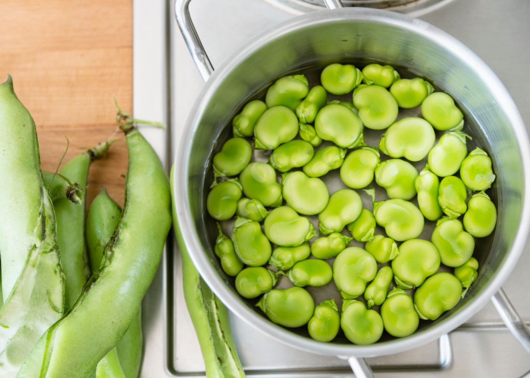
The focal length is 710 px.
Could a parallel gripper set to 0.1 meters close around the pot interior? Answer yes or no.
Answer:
No.
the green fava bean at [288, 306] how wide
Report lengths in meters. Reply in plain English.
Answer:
The breadth of the green fava bean at [288, 306] is about 0.02 meters.
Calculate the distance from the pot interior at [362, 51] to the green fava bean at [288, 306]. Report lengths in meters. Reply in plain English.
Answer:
Straight-line distance, the pot interior at [362, 51] to the green fava bean at [288, 306]: 0.13 meters.
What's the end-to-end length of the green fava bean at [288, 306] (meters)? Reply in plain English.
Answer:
The overall length of the green fava bean at [288, 306] works out to 0.03 meters.
